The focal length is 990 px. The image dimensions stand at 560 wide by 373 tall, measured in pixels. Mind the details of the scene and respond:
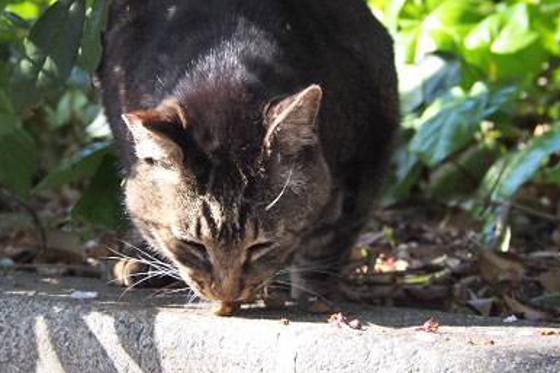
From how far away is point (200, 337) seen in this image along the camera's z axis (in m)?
2.04

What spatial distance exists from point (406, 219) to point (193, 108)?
2252mm

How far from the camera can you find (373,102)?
9.72 ft

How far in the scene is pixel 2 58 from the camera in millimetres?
4059

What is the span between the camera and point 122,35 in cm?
297

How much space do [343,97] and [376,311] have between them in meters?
0.69

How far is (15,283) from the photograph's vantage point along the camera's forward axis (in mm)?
2646

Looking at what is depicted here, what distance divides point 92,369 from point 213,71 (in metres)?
0.79

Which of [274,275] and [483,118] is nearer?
[274,275]

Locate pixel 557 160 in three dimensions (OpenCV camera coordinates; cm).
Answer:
(118, -11, 425)

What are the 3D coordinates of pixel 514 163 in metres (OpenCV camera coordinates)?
(0.86, -0.09, 3.68)

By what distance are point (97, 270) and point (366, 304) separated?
2.82ft

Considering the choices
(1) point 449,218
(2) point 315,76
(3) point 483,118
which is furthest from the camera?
(1) point 449,218

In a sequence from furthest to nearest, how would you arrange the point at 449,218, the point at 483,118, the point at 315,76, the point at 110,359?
the point at 449,218 > the point at 483,118 > the point at 315,76 > the point at 110,359

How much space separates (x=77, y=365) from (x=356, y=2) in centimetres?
153

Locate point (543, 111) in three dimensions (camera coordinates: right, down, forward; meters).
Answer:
(1.21, -0.35, 4.57)

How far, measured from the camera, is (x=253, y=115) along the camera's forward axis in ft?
7.60

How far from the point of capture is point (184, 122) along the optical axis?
227 centimetres

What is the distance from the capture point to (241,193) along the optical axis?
230cm

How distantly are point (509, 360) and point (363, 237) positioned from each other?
2.21 metres

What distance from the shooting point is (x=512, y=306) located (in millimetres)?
2774

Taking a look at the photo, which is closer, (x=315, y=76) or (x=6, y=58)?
(x=315, y=76)

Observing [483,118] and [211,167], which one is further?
[483,118]
